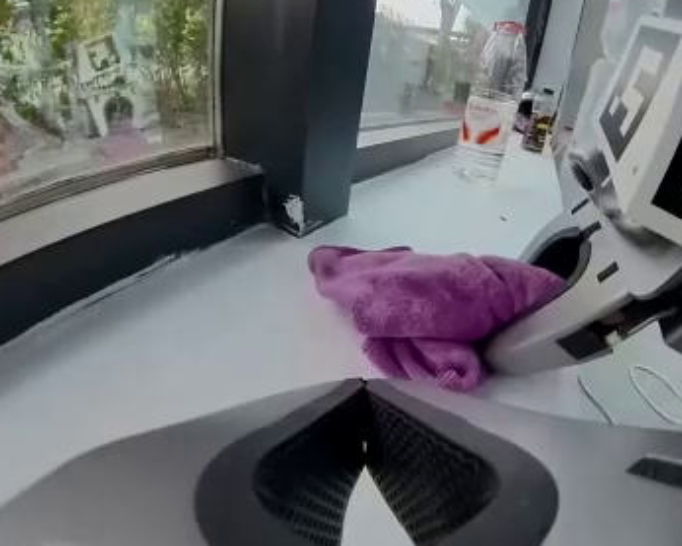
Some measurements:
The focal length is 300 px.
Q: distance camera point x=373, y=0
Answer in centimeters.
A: 18.1
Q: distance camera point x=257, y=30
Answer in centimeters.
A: 18.4
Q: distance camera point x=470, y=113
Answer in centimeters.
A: 43.1
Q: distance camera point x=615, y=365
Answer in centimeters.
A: 17.7
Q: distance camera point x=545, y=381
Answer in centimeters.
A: 16.9
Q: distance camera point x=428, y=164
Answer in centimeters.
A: 52.4
